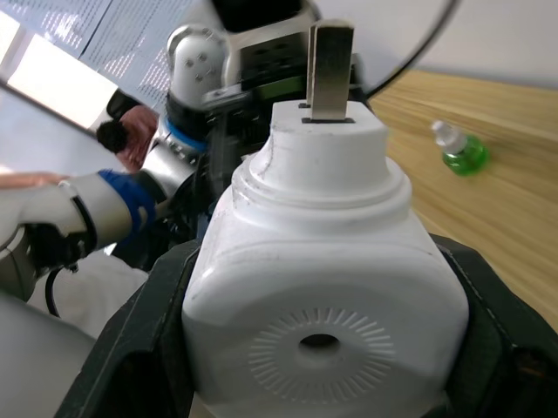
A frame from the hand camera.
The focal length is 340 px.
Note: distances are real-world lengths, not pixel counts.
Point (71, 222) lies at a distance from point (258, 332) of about 26.0 centimetres.
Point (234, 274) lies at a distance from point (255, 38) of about 14.5 centimetres.
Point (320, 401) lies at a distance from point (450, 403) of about 2.7 centimetres.
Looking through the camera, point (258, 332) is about 6.6 centimetres away.
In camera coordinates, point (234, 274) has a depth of 6.0 centimetres.
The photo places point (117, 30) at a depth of 108.3 centimetres.
